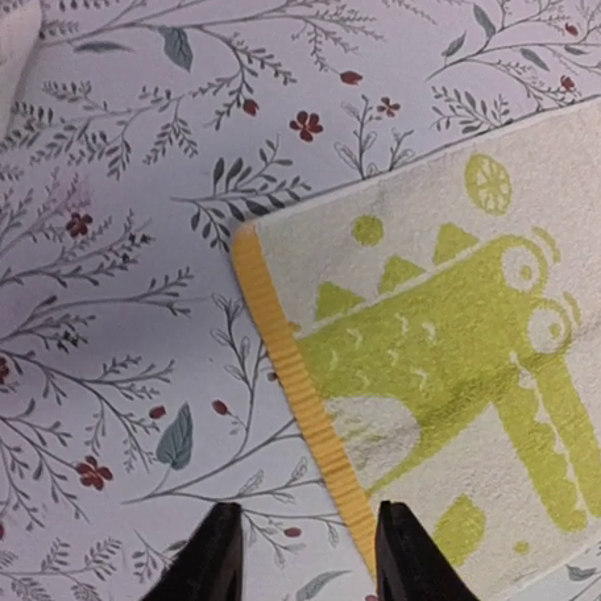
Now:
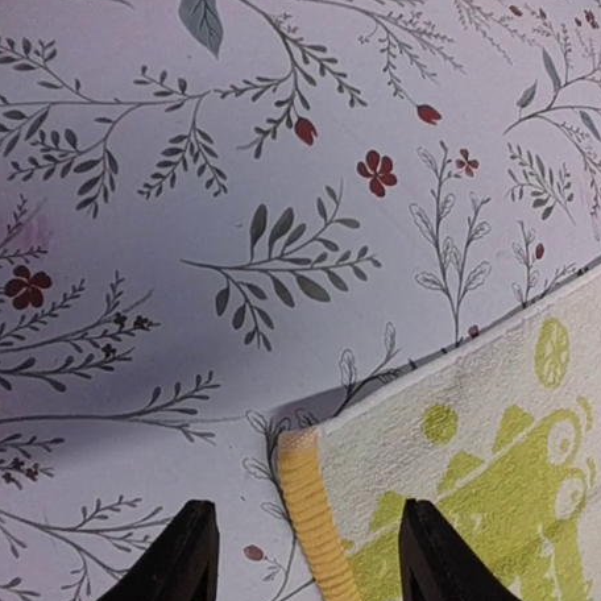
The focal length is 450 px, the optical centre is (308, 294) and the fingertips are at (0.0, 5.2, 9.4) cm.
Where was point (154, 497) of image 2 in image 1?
[150, 356]
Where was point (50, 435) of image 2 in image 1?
[87, 314]
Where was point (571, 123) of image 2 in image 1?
[508, 60]
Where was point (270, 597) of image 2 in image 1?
[236, 450]
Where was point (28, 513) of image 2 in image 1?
[70, 370]
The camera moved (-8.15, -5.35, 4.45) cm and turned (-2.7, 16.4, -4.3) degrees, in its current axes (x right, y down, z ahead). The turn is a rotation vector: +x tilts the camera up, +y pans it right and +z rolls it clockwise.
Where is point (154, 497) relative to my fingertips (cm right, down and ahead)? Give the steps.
Match in image 1: (150, 356)
Lens distortion: too large to triangulate
Depth ~ 13.1 cm
Right of the camera ~ -5.0 cm
Down from the camera ~ 6.6 cm
From the fingertips = (right, down, depth) - fingertips = (-5.0, 6.6, 13.1) - (0.0, 5.2, 9.4) = (-5.0, 1.4, 3.7) cm
Would the fingertips close on that exact spot? no
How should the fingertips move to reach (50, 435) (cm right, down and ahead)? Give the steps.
Match in image 1: (87, 314)
Lens distortion: too large to triangulate
Depth ~ 12.1 cm
Right of the camera ~ -8.1 cm
Down from the camera ~ 4.4 cm
From the fingertips = (right, down, depth) - fingertips = (-8.1, 4.4, 12.1) - (0.0, 5.2, 9.4) = (-8.1, -0.8, 2.7) cm
Would the fingertips close on that exact spot? no
